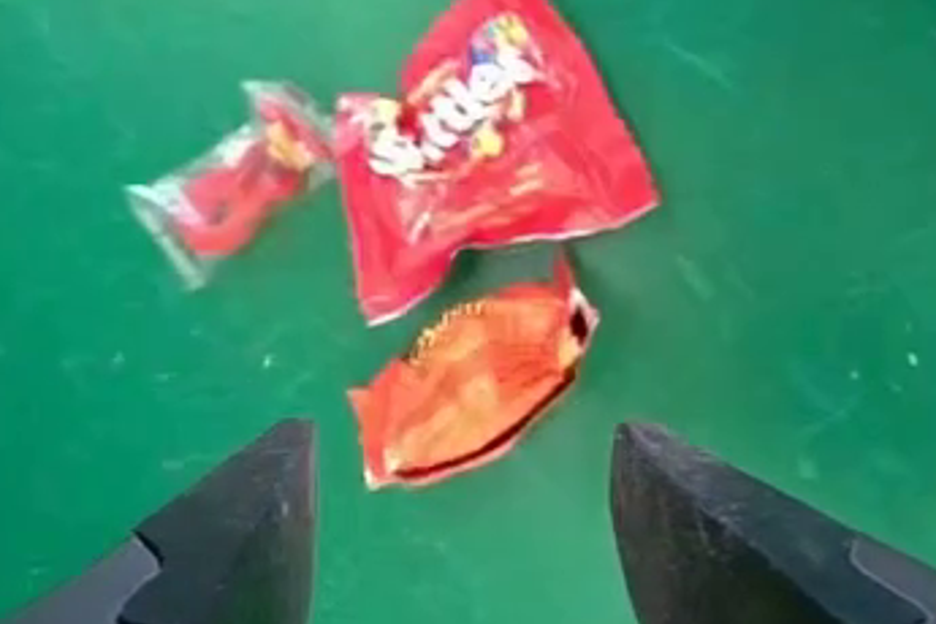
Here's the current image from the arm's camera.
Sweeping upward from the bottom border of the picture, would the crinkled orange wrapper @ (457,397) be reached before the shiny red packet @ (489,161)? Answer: Yes.
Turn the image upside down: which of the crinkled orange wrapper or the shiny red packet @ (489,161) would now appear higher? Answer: The crinkled orange wrapper.
